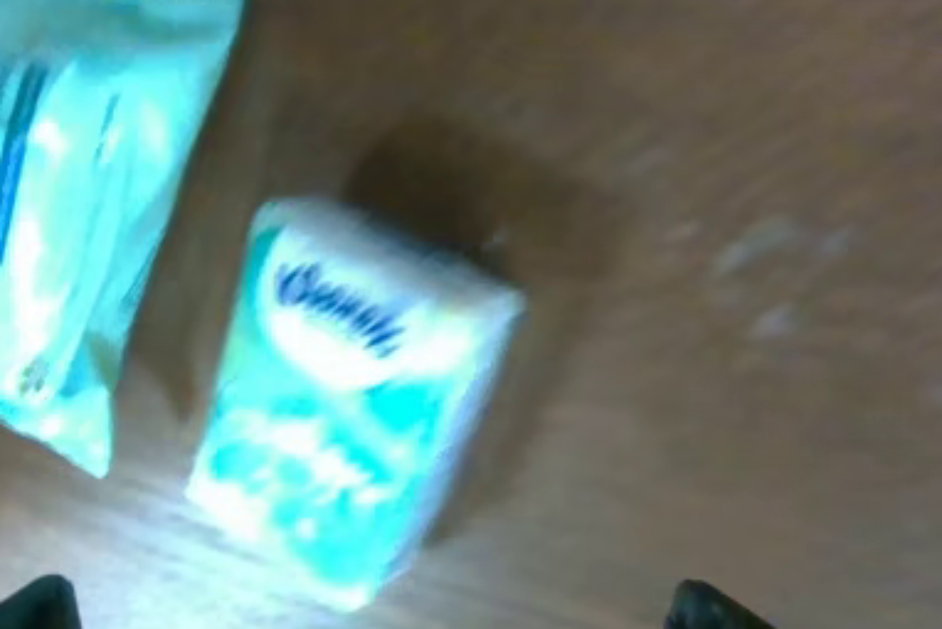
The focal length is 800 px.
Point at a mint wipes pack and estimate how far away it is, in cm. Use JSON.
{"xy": [371, 321], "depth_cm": 14.8}
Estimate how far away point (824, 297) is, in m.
0.134
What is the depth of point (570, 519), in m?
0.168
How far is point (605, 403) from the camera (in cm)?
15.9
